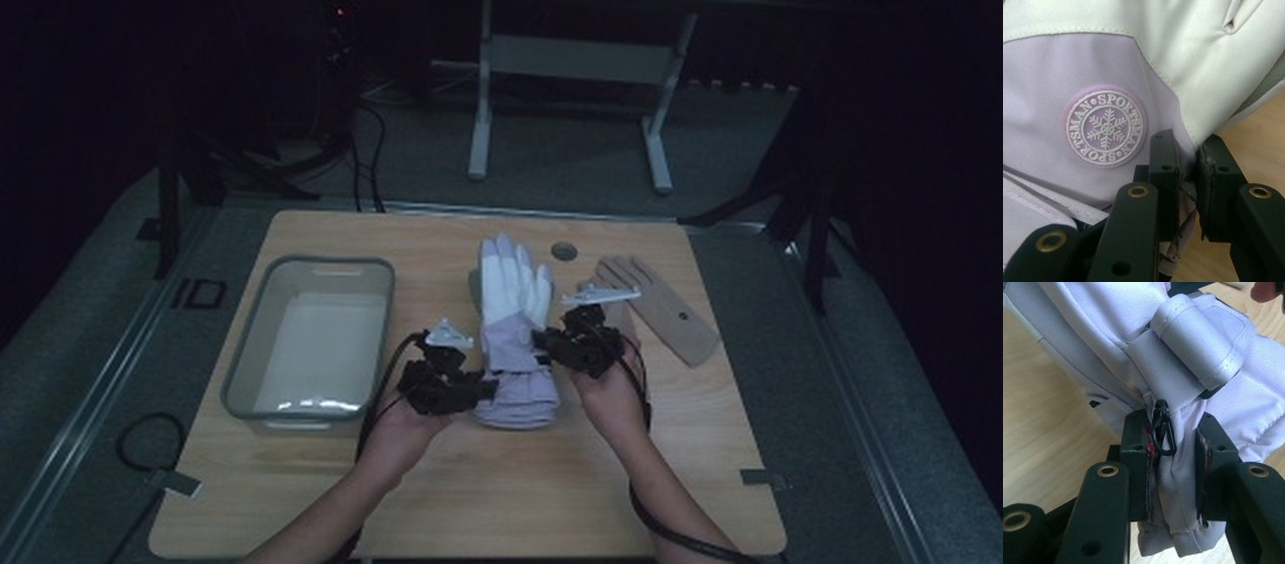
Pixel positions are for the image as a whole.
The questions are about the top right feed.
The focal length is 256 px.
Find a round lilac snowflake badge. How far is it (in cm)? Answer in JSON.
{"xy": [1105, 126], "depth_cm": 8.9}
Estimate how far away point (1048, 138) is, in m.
0.09
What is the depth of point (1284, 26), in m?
0.09
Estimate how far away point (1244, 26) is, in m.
0.09
